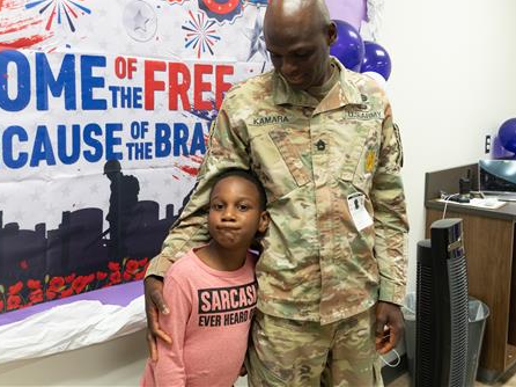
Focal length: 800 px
<question>Find the distance between the camouflage jacket and the camera. Give it in feet.</question>
<answer>6.6 ft.</answer>
<question>Point (322, 226) further away than the purple balloon located at (348, 45)? Yes or no?</question>
<answer>No.</answer>
<question>Depth to point (108, 151), please. Give it in feet.</question>
<answer>7.6 ft.</answer>
<question>How much distance separates the camera from point (324, 252) in feet?</question>
<answer>6.6 ft.</answer>
<question>Between point (322, 226) and point (324, 252), what's the distance in feet?</question>
<answer>0.2 ft.</answer>
<question>I want to know how far point (140, 258) is from the camera. Give it in feet.</question>
<answer>8.0 ft.</answer>
